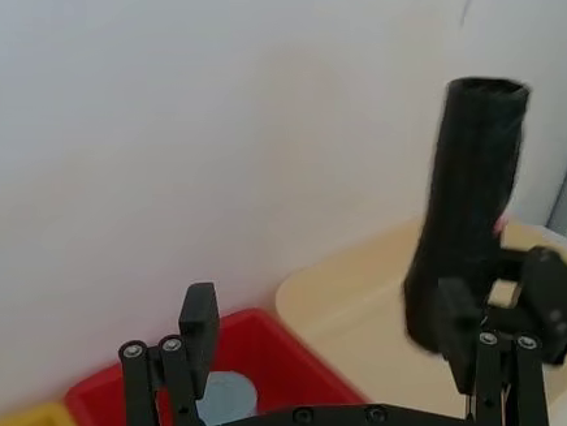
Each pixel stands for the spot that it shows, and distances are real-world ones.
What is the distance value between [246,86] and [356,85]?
0.419 feet

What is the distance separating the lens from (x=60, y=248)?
35.8 centimetres

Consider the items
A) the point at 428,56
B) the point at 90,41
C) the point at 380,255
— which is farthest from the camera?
the point at 380,255

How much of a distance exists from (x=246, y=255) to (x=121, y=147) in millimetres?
170

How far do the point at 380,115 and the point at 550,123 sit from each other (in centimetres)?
43.3

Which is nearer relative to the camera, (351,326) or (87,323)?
(87,323)

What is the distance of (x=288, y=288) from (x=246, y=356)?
82 mm

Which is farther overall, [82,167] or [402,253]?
[402,253]

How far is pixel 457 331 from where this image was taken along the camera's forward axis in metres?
0.149

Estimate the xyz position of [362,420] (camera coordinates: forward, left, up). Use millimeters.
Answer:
(110, -17, -46)

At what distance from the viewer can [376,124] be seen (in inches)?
20.86

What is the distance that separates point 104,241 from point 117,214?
0.022 meters

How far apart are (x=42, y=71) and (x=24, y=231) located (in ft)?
0.334

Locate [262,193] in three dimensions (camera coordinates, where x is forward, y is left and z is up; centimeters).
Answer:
(46.5, 1.9, 1.7)

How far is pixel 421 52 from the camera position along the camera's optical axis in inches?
20.79

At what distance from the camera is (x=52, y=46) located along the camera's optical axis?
0.307m

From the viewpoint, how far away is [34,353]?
379 millimetres

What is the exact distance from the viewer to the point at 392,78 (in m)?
0.516

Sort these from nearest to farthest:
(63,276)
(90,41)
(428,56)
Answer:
(90,41)
(63,276)
(428,56)

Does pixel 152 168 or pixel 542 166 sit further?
pixel 542 166

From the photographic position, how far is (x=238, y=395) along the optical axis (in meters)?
0.450

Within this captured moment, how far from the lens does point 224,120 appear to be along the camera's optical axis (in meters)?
0.407

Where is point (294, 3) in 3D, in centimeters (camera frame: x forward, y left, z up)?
(40.4, -0.9, 16.1)
